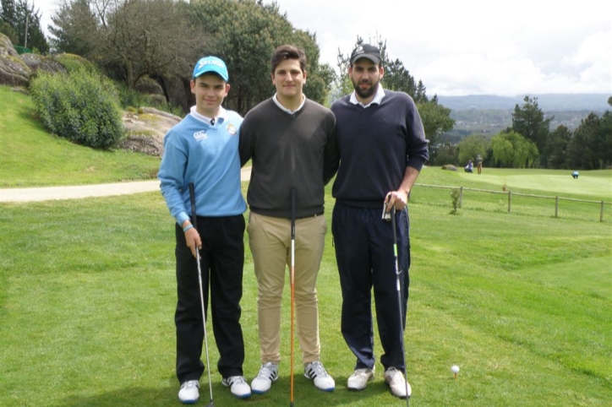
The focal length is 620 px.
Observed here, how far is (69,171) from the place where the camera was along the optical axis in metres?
20.5

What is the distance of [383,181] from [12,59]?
2813 centimetres

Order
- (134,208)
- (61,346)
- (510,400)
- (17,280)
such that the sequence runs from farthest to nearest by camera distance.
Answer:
(134,208), (17,280), (61,346), (510,400)

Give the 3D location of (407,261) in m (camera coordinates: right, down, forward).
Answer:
(0.76, 0.43, 4.62)

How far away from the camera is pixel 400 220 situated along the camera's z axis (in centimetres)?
446

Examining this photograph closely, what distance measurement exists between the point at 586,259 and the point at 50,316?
9607 mm

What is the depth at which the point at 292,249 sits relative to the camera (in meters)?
4.31

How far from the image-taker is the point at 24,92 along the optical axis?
2709cm

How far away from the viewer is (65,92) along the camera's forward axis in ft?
79.0

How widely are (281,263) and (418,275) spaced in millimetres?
4208

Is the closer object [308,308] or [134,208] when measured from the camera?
[308,308]

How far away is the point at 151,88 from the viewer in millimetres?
37969

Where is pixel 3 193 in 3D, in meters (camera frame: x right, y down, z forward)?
(-7.10, -0.23, 14.62)

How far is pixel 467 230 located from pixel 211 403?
11885mm

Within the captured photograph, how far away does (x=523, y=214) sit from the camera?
23.3 meters

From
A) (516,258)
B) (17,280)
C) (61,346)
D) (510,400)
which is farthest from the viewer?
(516,258)

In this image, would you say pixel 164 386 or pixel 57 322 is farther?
pixel 57 322

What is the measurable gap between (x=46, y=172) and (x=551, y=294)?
16595 millimetres

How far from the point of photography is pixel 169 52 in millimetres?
34781

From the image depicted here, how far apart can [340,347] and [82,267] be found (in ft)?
13.8

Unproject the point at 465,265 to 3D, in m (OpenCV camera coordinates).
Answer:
(2.49, 0.97, 9.74)

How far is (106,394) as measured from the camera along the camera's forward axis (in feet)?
13.2

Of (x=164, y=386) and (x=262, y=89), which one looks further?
(x=262, y=89)
